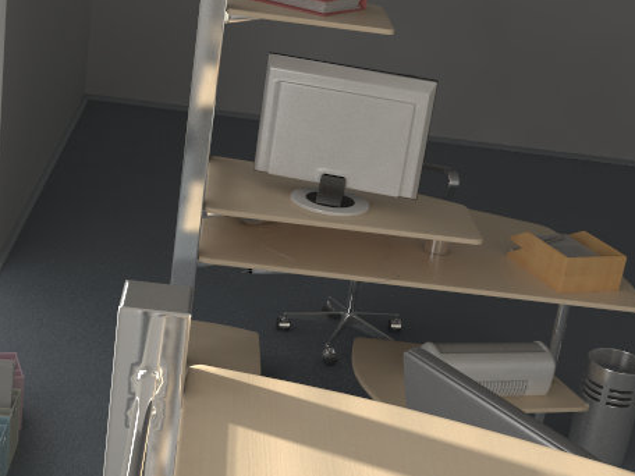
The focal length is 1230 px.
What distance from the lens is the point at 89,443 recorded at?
157 inches

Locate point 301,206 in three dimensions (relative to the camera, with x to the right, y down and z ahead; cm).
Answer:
(-5, -9, 374)

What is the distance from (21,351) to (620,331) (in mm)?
2665

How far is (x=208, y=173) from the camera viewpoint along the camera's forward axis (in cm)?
395

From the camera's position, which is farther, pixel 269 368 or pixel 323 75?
pixel 269 368

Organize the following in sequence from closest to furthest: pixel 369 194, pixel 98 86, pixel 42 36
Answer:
pixel 369 194 < pixel 42 36 < pixel 98 86

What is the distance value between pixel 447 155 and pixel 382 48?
0.82m

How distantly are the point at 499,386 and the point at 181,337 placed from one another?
117 inches

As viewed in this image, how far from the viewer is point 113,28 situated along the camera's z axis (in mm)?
7982

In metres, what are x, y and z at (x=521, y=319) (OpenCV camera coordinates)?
(0.91, 0.37, 5.55)

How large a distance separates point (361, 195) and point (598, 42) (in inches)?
185

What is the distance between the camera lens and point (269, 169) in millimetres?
3829

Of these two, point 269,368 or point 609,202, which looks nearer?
point 269,368

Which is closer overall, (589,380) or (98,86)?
(589,380)

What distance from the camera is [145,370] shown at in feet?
4.06

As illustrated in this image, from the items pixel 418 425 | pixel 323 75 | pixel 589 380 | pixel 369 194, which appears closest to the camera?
pixel 418 425

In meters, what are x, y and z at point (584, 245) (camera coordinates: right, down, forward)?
(0.87, 0.03, 4.06)

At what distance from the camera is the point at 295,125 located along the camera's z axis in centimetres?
377

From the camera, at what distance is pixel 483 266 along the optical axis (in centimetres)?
395

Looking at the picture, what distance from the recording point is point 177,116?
8019mm

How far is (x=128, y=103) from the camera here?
8.12m

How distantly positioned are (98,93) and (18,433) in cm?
451

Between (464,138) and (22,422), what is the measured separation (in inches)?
193
